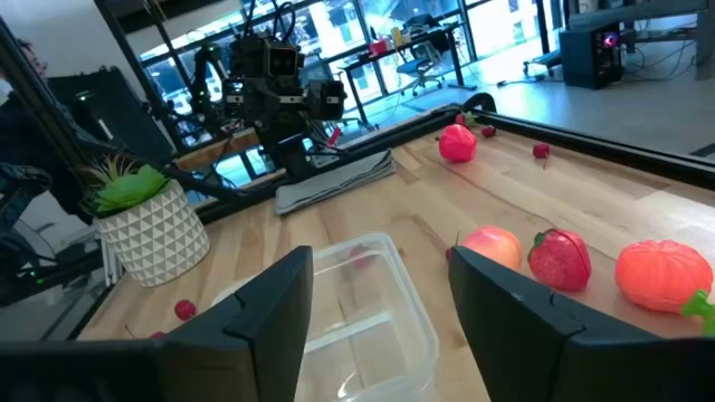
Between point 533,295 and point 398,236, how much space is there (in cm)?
37.7

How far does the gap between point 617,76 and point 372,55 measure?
2.517 m

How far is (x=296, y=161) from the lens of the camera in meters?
0.739

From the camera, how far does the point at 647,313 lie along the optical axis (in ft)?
0.818

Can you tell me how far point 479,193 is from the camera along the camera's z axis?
0.475 metres

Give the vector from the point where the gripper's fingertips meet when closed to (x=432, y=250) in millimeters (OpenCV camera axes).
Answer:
(73, 37, 291)

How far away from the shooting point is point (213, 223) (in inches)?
28.49

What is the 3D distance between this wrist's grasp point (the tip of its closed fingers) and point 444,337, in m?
0.212

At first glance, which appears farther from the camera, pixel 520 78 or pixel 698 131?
pixel 520 78

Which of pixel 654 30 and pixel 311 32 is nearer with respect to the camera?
pixel 654 30

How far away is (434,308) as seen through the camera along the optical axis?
0.323 meters

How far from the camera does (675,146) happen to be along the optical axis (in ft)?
6.716

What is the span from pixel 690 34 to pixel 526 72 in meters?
1.418

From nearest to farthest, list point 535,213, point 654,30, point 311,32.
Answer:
point 535,213 → point 654,30 → point 311,32

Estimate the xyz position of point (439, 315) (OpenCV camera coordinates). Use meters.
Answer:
(0.072, 0.099, 0.314)

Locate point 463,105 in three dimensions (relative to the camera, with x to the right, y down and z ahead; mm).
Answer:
(227, -202, 774)

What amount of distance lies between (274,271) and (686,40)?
439.4 cm

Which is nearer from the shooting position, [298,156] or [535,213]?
[535,213]

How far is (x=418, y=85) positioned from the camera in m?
4.579

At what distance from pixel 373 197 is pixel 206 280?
276mm

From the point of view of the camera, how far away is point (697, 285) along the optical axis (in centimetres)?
22.7

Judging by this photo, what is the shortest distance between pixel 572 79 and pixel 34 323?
4.103m

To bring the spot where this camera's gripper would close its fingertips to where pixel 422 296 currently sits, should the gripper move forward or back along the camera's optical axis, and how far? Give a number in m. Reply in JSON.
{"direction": "forward", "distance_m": 0.231}

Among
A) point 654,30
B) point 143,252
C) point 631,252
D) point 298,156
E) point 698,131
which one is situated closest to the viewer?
point 631,252

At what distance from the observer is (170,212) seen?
1.771 feet

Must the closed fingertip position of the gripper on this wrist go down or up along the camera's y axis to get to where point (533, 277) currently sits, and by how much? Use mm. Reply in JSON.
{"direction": "down", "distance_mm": 49}

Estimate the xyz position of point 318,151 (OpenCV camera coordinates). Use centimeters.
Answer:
(-8.0, -10.5, 78.3)
